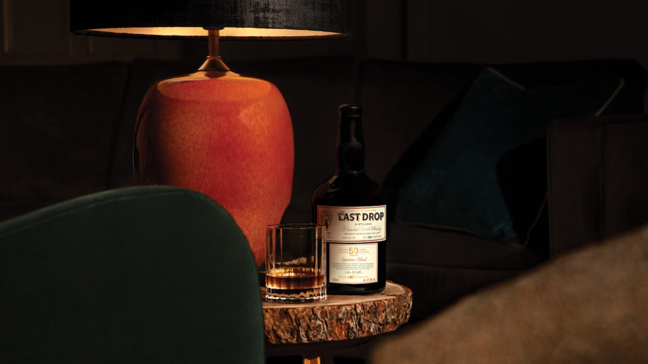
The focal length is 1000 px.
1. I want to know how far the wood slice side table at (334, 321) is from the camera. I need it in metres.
About 1.25 m.
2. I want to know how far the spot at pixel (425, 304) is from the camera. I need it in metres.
About 2.05 m.
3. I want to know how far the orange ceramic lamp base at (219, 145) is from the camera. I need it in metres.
About 1.37 m.
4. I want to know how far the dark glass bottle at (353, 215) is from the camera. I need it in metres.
About 1.31 m.
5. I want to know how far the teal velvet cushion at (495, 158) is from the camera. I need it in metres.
About 2.08 m.
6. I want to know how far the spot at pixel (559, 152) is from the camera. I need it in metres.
About 1.87 m.
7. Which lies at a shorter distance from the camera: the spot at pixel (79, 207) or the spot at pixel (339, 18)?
The spot at pixel (79, 207).
